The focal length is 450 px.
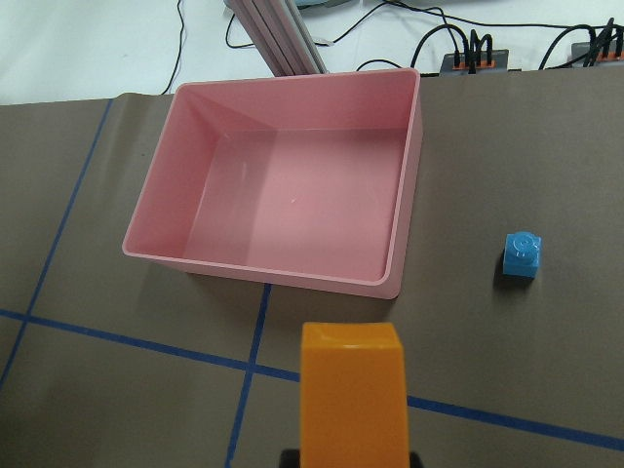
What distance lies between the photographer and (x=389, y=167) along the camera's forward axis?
56.2cm

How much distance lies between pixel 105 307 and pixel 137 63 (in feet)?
1.989

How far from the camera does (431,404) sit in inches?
17.79

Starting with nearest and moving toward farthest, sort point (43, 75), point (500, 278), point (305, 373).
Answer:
point (305, 373), point (500, 278), point (43, 75)

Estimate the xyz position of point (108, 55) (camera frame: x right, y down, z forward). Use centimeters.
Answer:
(-47.7, -41.5, 105.1)

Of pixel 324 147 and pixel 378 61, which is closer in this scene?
pixel 324 147

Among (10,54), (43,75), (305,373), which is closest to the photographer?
(305,373)

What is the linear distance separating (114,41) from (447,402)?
3.480ft

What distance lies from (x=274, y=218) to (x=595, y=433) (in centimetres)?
40.9

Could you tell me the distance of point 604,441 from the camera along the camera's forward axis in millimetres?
393

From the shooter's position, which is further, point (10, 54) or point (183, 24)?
point (10, 54)

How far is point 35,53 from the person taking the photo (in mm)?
1170

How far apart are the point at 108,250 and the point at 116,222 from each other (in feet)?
0.146

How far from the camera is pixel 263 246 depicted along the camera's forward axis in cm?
58.4

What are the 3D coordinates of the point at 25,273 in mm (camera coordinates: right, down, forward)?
(-464, 66, 727)

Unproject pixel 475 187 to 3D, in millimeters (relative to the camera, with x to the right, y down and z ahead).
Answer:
(186, -51, 517)

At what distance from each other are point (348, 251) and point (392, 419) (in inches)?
16.06

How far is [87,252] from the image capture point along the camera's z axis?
69.5cm

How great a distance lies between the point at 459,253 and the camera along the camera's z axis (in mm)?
496

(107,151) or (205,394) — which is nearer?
(205,394)

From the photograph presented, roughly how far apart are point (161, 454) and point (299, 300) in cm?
24.4

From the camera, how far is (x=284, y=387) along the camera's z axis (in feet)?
1.673

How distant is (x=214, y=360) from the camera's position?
55.3cm
